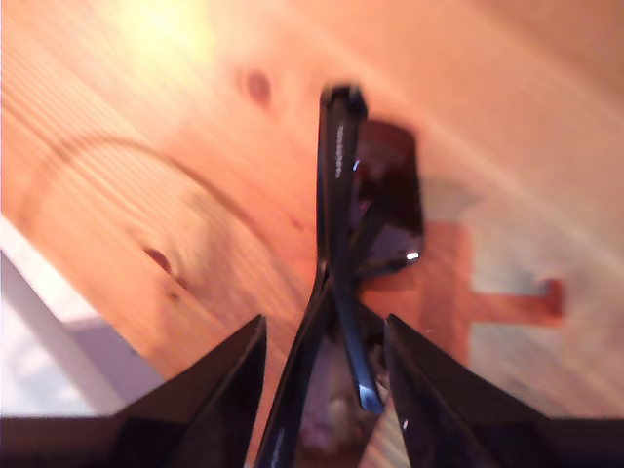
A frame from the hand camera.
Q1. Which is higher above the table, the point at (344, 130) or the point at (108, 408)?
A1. the point at (344, 130)

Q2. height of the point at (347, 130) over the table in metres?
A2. 0.055 metres

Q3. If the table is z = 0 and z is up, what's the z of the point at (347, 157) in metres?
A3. 0.054 metres

